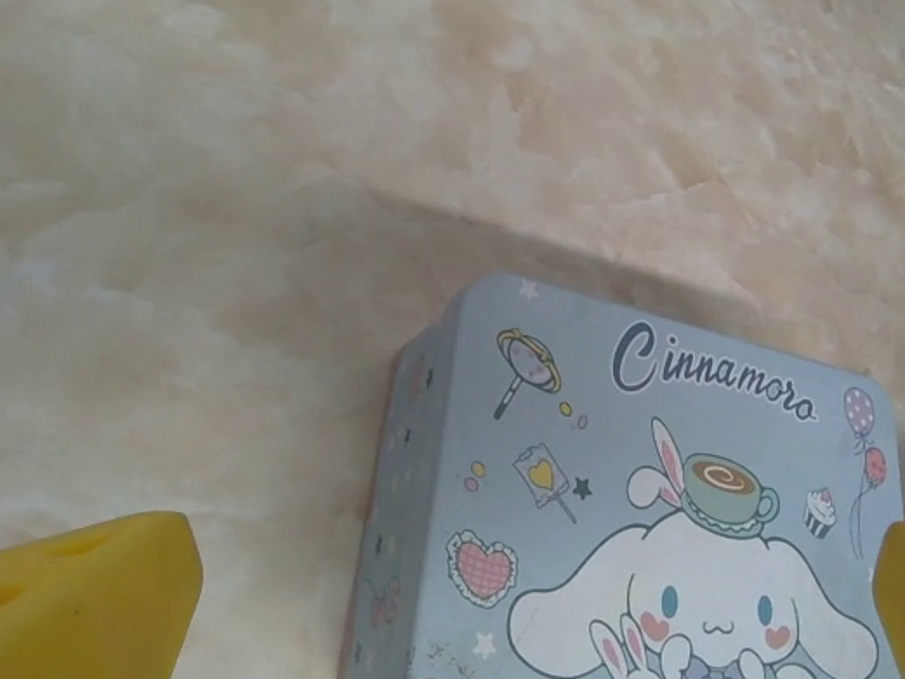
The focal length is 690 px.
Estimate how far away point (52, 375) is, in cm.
20.1
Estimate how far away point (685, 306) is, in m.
0.322
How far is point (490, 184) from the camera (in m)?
0.291
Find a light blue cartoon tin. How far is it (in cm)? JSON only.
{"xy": [634, 509], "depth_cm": 19.0}
